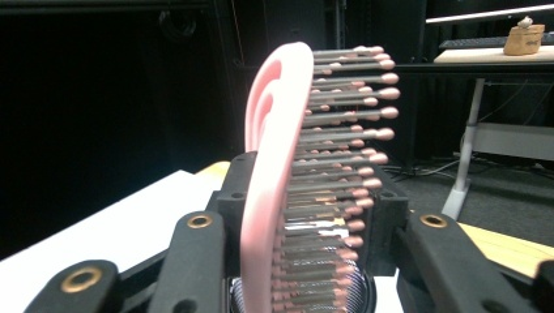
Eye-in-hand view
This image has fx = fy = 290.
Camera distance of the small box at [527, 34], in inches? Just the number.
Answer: 33.0
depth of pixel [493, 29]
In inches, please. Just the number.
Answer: 50.7
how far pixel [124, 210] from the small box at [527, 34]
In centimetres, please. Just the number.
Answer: 114.8
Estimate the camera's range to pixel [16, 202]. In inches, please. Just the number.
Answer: 35.7
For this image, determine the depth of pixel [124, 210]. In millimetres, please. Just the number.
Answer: 438
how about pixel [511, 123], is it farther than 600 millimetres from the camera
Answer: yep
